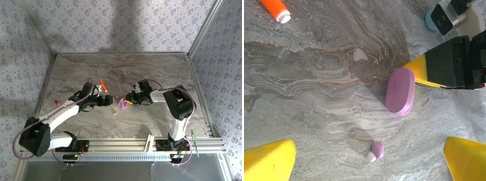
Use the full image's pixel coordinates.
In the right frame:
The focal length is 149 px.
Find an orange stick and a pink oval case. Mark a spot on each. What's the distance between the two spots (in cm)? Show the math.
Orange stick: pixel (276, 8), depth: about 13.9 cm
Pink oval case: pixel (400, 91), depth: about 18.1 cm
Offset across the image: about 14.9 cm
Depth offset = 18.1 - 13.9 = 4.2 cm
Straight-line distance = sqrt(offset across the image^2 + depth offset^2) = sqrt(14.9^2 + 4.2^2) = 15.5 cm
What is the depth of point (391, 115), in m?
0.221
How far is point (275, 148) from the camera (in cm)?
7.7
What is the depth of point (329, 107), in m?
0.174
